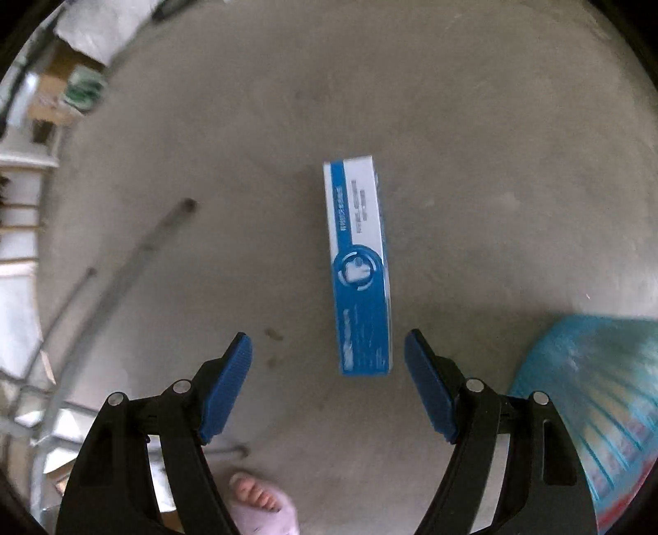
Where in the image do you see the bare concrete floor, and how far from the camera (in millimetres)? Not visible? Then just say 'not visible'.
(206, 165), 278 mm

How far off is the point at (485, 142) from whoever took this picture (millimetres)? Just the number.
194

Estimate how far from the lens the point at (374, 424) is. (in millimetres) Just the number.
236

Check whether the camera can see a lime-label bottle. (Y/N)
N

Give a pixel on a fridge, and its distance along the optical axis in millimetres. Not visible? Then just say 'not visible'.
not visible

